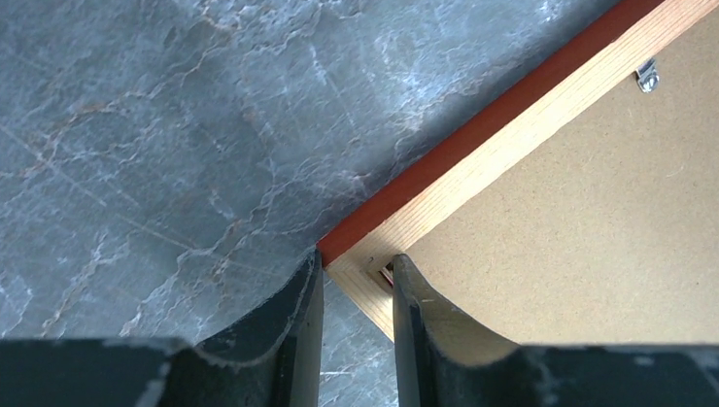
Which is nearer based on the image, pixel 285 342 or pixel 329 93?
pixel 285 342

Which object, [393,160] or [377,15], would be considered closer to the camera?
[377,15]

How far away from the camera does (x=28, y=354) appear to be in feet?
0.11

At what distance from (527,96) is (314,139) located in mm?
72

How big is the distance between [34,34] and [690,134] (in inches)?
8.71

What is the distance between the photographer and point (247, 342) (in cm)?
7.4

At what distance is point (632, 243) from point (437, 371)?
15.2cm

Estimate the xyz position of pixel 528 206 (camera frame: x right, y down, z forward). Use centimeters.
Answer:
(6.4, 0.1, 15.9)

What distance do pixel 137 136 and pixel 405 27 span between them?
88 millimetres

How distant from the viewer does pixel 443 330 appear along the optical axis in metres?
0.08

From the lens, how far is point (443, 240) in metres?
0.16

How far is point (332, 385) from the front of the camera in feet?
0.60

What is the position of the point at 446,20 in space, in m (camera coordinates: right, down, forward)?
(0.028, -0.059, 0.135)

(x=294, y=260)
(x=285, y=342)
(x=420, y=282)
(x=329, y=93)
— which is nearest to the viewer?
(x=285, y=342)

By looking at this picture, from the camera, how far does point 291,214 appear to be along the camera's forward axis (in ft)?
0.48

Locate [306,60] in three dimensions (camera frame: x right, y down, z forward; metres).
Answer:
(-0.016, -0.044, 0.129)

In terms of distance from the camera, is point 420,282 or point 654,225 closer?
point 420,282

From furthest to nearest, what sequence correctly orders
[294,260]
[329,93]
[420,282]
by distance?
[294,260] → [329,93] → [420,282]

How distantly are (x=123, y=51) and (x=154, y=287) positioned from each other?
76 mm

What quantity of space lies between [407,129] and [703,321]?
193mm

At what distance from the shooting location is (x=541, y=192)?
0.16 meters

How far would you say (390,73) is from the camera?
0.450 ft

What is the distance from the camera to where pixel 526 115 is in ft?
0.44
